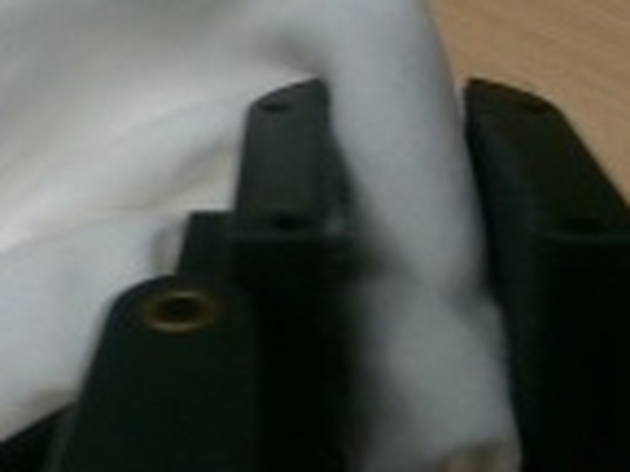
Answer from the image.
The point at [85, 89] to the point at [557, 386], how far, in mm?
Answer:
76 millimetres
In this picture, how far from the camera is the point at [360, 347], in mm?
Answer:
87 millimetres
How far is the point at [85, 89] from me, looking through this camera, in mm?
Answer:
126 millimetres
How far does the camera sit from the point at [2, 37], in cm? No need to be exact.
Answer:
12 centimetres
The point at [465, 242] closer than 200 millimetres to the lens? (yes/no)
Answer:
Yes
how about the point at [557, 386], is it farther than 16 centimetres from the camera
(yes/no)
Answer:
No
